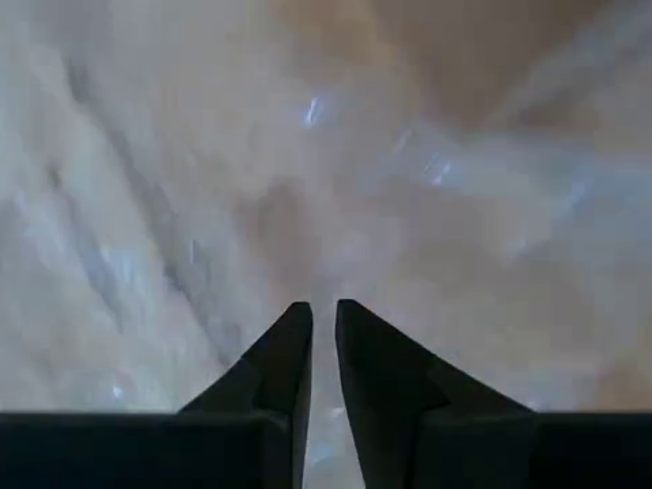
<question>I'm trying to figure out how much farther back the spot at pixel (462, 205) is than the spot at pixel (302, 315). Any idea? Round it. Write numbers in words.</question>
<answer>Ten centimetres.</answer>
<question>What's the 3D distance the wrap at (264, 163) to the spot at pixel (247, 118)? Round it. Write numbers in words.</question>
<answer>Two centimetres.</answer>
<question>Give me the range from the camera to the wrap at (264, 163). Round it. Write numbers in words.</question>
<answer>Nineteen centimetres.</answer>
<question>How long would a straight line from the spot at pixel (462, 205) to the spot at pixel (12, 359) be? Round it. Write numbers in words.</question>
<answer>Twenty centimetres.</answer>
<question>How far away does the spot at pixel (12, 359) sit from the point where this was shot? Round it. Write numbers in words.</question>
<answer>Seventeen centimetres.</answer>
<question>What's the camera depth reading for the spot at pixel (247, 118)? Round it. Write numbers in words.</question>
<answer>Nineteen centimetres.</answer>
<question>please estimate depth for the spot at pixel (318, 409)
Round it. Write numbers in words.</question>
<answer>Seventeen centimetres.</answer>
